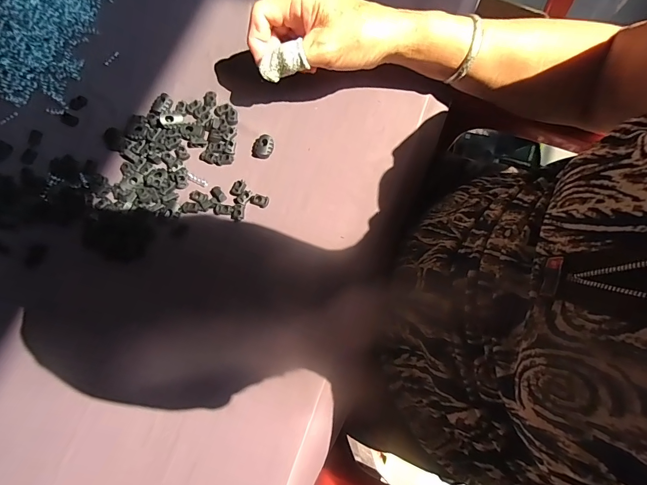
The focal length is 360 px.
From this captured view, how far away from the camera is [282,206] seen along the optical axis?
0.340 metres

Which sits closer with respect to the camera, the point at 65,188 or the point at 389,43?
the point at 389,43

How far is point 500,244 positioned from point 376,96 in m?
0.198

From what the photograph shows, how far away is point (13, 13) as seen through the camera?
1.200ft

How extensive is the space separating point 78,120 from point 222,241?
0.200 m

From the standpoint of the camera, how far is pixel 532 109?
369mm

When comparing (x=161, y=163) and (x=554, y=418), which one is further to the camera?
(x=161, y=163)

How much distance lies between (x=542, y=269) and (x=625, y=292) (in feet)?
0.167

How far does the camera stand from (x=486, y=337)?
25.8cm

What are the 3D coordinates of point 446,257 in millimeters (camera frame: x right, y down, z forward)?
(106, 13, 309)

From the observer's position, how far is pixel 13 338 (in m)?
0.326

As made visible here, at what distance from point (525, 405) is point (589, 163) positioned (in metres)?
0.160

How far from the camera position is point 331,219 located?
0.338 meters

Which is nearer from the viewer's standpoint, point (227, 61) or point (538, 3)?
point (227, 61)

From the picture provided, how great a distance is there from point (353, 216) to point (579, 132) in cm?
25.7

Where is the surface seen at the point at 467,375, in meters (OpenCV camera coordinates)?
(0.114, 0.106, 0.286)

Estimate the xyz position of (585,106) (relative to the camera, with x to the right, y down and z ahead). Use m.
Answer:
(0.254, -0.132, 0.349)

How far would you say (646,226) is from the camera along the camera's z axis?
18.5 centimetres

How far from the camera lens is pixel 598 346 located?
0.613 feet

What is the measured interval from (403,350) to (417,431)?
76mm

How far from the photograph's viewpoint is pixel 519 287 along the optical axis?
0.252 metres

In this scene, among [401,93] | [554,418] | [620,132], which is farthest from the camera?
[401,93]

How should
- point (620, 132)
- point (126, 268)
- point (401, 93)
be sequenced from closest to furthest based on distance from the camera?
point (620, 132)
point (126, 268)
point (401, 93)
